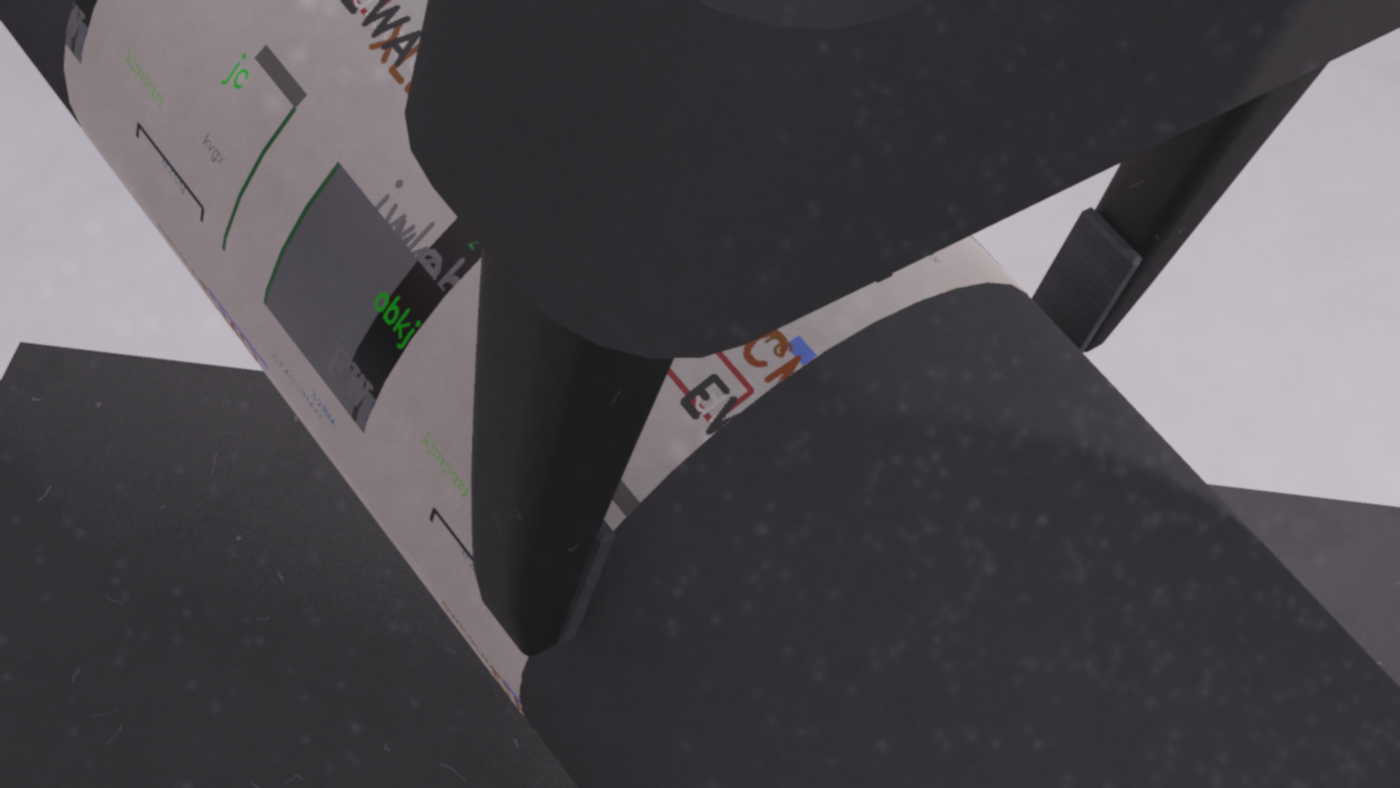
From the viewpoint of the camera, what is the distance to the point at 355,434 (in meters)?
0.28

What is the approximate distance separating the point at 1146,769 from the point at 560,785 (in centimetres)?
35.3

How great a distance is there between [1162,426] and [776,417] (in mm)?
1462

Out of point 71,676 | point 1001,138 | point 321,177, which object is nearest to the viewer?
point 1001,138

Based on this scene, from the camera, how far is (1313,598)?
0.871 ft

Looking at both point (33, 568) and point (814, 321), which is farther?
point (33, 568)

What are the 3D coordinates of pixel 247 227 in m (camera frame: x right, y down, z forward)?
(-0.060, -0.022, 0.287)

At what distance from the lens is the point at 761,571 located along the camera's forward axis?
247mm

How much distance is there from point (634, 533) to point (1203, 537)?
2.63 inches

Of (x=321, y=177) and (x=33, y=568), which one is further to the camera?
(x=33, y=568)

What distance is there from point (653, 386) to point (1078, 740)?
0.208ft

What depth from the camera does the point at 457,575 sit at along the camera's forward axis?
276 millimetres

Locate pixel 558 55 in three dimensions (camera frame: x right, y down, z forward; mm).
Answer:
(-10, -25, 160)

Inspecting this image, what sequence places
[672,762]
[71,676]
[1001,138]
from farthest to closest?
[71,676] > [672,762] > [1001,138]

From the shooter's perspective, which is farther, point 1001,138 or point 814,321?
point 814,321

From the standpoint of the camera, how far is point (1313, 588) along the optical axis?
1.989 ft

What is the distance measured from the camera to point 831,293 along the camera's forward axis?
18.5 cm

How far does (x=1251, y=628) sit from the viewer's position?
0.25 metres

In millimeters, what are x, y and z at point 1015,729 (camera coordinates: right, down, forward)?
(34, 36, 235)

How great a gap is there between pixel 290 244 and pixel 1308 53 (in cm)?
13.2

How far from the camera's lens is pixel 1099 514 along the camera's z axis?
249 millimetres

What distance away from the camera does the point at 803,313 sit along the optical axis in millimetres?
184

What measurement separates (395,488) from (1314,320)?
1.56 meters
